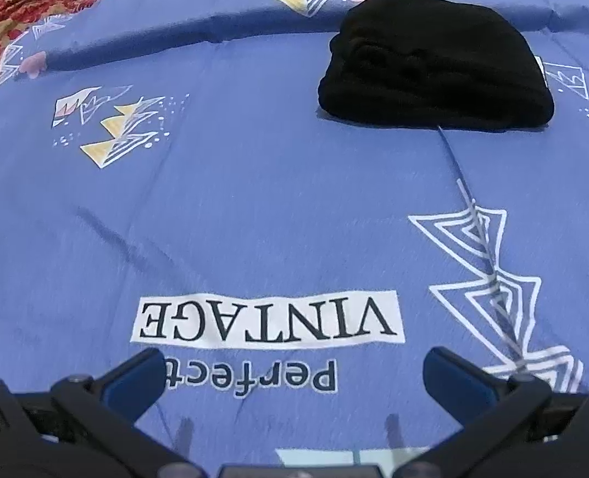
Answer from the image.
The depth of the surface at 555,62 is 43.9cm.
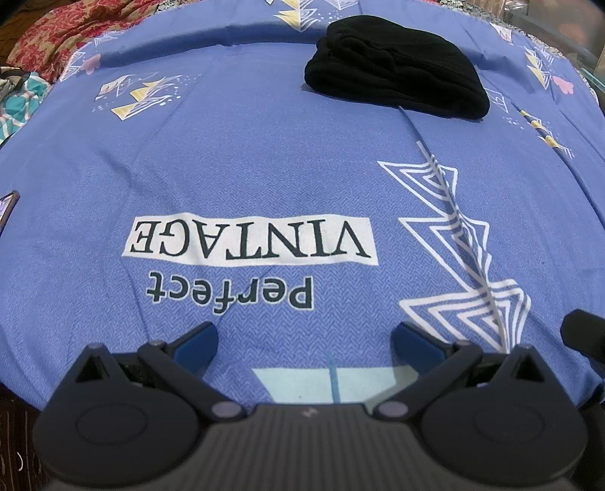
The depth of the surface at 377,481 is 3.7cm.
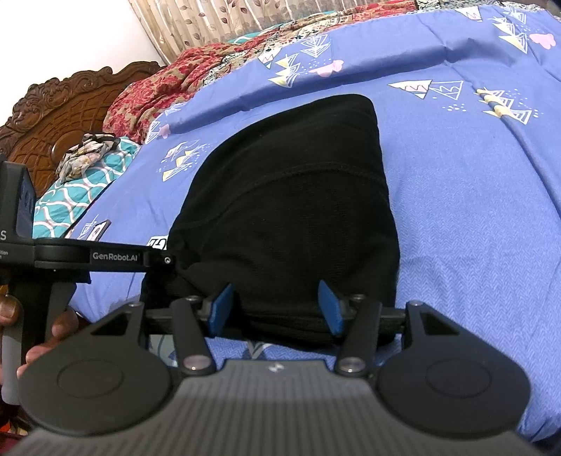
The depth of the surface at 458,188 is 18.3cm.
